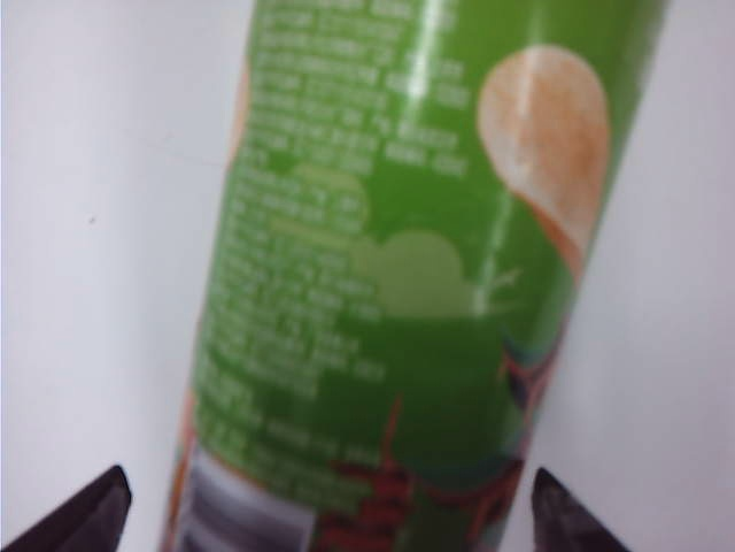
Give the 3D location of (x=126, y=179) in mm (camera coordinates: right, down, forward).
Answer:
(-70, -27, 147)

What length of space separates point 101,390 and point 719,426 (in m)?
0.166

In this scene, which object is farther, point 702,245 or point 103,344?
point 103,344

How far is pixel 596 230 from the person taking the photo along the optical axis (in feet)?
0.392

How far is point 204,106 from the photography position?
0.138m

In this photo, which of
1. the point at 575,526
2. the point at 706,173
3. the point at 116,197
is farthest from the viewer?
the point at 116,197

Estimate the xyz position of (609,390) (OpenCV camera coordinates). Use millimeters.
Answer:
(55, 27, 124)

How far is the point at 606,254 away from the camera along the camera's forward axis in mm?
120

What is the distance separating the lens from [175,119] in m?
0.141

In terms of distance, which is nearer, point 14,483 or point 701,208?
point 701,208

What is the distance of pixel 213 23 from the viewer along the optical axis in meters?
0.134

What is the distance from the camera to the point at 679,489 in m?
0.123

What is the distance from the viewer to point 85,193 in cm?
15.1

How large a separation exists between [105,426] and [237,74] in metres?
0.111

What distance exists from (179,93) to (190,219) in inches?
1.30

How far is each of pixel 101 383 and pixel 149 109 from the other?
8.2 centimetres

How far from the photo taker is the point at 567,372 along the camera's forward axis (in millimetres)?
126

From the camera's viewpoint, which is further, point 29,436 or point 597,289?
point 29,436

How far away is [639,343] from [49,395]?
0.170 metres

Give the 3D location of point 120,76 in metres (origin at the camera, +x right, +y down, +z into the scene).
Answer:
(-0.070, -0.055, 0.143)

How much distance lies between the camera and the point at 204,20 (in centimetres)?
13.5

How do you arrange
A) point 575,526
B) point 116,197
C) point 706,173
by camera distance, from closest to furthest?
1. point 575,526
2. point 706,173
3. point 116,197

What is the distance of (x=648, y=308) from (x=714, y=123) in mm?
42
